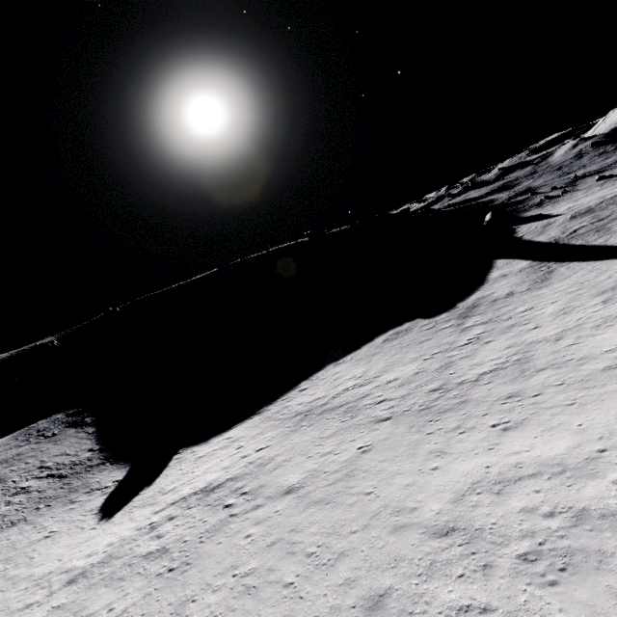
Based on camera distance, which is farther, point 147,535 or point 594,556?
point 147,535

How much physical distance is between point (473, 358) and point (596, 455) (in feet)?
38.7

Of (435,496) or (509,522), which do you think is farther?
(435,496)

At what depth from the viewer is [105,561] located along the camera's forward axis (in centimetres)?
1708

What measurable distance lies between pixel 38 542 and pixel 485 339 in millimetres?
36434

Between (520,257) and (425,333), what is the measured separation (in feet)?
70.1

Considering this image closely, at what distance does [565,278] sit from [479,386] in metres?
20.1

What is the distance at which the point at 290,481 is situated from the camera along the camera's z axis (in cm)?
1642

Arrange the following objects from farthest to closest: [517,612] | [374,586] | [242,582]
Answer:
[242,582] → [374,586] → [517,612]

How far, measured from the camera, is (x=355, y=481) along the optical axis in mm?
13953

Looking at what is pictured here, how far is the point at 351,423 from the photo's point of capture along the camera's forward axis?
779 inches

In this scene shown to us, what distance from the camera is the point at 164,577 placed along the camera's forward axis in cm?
1335

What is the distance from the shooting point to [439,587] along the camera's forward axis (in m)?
8.22

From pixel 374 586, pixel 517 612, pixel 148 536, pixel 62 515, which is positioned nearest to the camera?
pixel 517 612

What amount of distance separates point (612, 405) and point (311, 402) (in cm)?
1980

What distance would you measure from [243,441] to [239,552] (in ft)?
46.5

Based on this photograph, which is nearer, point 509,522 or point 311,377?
point 509,522

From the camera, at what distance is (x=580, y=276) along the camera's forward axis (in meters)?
27.9

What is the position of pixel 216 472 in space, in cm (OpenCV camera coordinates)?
(-674, 1204, 2259)

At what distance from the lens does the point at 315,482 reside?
15.3 meters

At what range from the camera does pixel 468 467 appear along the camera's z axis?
11.9 metres

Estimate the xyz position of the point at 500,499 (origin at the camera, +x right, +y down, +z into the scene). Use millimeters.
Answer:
(6195, 6164, 9938)

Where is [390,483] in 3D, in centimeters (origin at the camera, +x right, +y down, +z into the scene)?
(344, 729, 1286)
